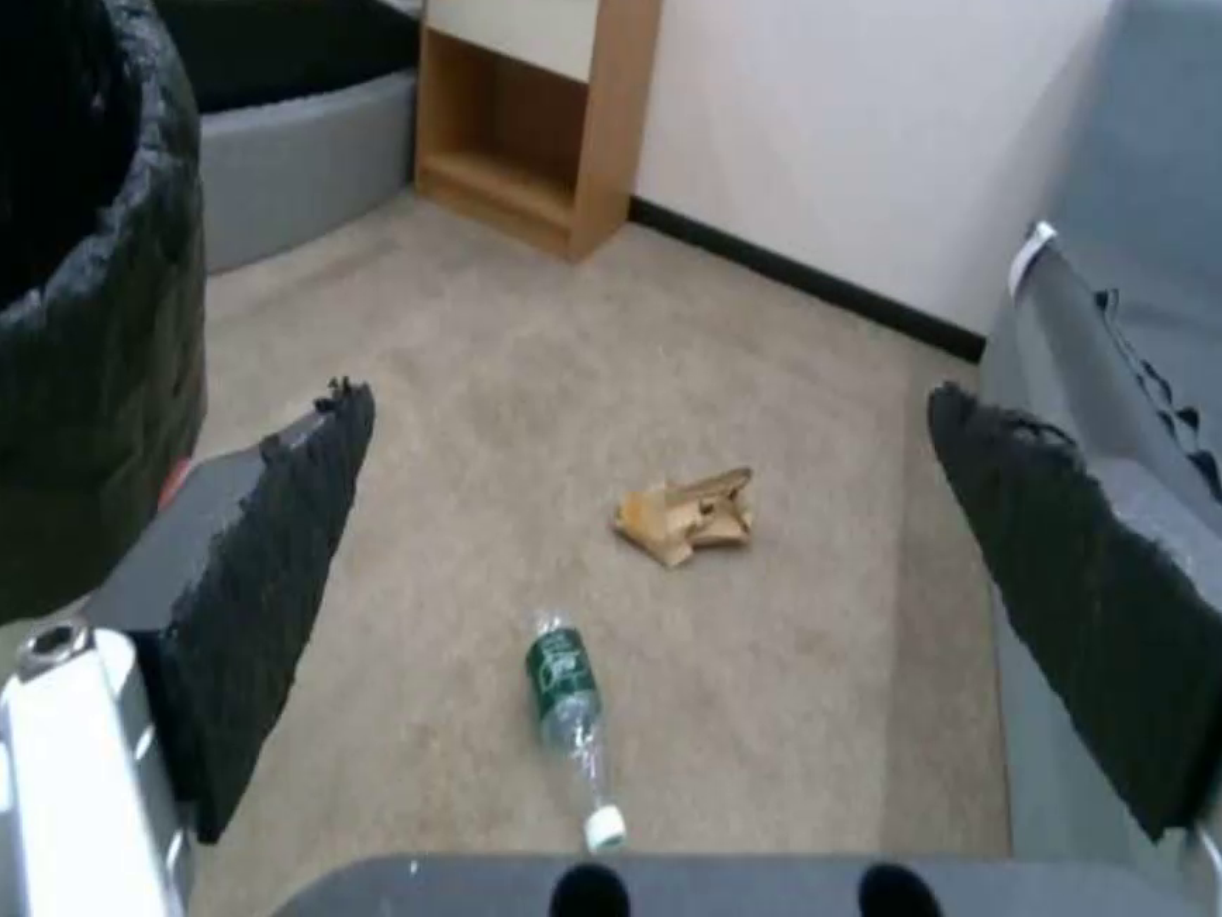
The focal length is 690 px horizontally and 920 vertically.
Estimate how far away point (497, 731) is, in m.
0.63
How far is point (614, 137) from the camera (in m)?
1.47
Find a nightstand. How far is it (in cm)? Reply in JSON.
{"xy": [538, 27], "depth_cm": 130.7}
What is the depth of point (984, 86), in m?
1.32
